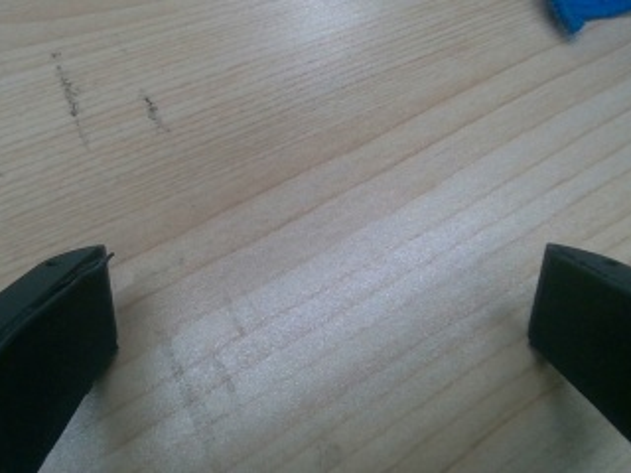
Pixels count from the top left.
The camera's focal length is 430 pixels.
Question: How much is the distance from point (480, 152) to point (208, 231)? Give it in metres. A rough figure will do.
Answer: 0.08 m

Question: distance camera point (480, 152)
Give it in metres. A rough figure will do.
Answer: 0.12 m

Question: Depth reading at point (146, 347)? Give it in metres. A rough figure will do.
Answer: 0.09 m

Question: Estimate depth: point (14, 127). Give it in metres. A rough figure will do.
Answer: 0.12 m

Question: Does point (261, 148) fall at a range of less than 0.08 m from the camera? Answer yes or no.
Answer: no

Question: From point (14, 127), how far is point (424, 422)? Give it in metres. A rough figure will do.
Answer: 0.13 m

